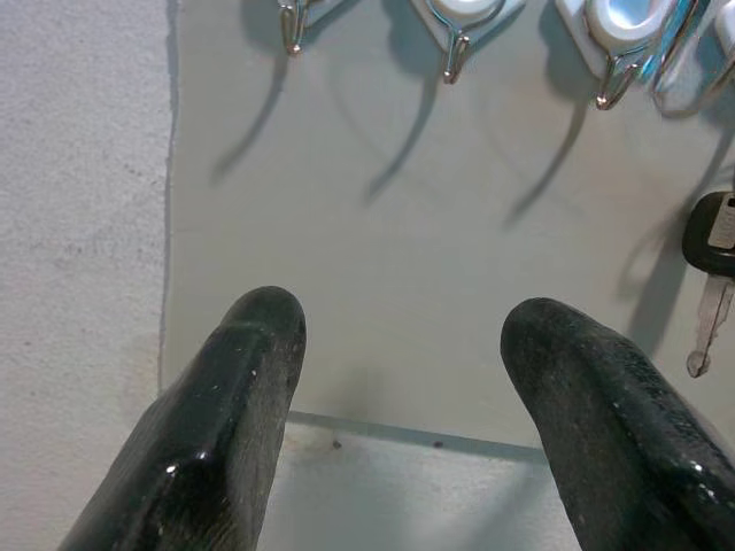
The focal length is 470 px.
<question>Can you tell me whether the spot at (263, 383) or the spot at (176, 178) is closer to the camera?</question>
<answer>spot at (263, 383)</answer>
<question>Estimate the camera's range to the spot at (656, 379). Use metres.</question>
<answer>0.066</answer>
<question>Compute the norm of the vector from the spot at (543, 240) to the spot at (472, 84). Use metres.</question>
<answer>0.073</answer>
